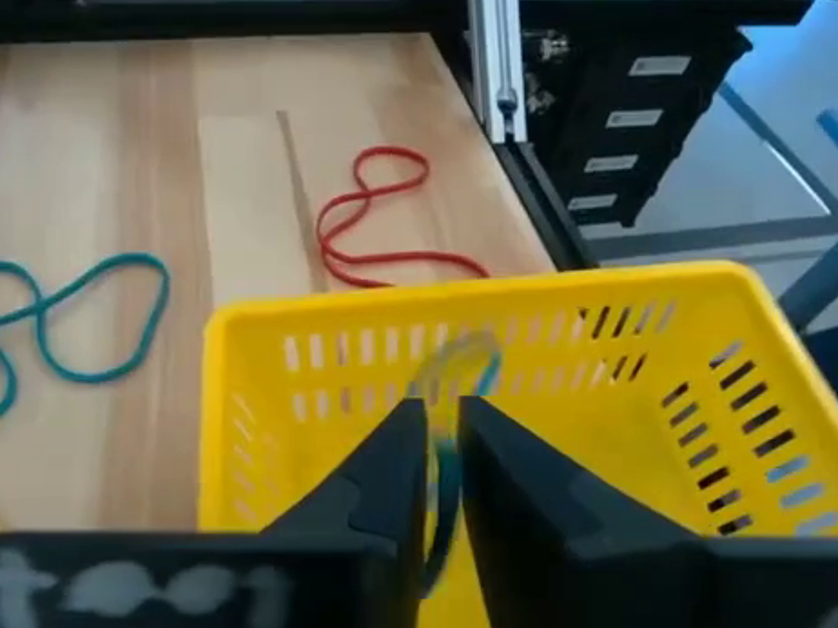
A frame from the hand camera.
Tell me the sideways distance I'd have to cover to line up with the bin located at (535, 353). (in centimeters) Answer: That's 3.3 cm to the right.
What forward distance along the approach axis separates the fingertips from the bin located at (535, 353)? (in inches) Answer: Roughly 2.8 in.
